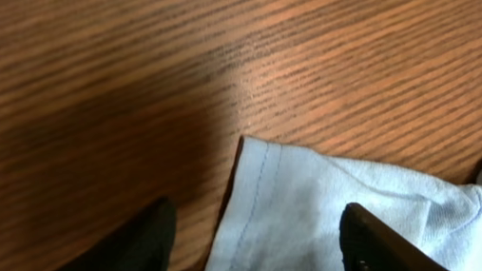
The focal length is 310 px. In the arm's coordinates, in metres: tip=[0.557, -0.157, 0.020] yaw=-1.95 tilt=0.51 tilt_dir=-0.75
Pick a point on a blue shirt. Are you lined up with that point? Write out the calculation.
Blue shirt: pixel (287, 200)
Spot straight below the gripper: (247, 195)
Offset right in the image: about 0.016 m
Offset up in the image: about -0.002 m
Image right, in the arm's axes = (cos(yaw), sin(yaw)) = (cos(-1.95), sin(-1.95)) = (-0.370, -0.929)
Image up, in the arm's axes = (-sin(yaw), cos(yaw)) = (0.929, -0.370)
Move = offset right * image right + offset up * image up = 0.016 * (-0.370, -0.929) + (-0.002) * (0.929, -0.370) = (-0.008, -0.014) m
Target = tip + move = (0.557, -0.157) + (-0.008, -0.014) = (0.549, -0.171) m
Length of the move = sqrt((-0.008)^2 + (-0.014)^2) = 0.016 m
Lined up (within 0.02 m)? 0.016 < 0.02, so yes
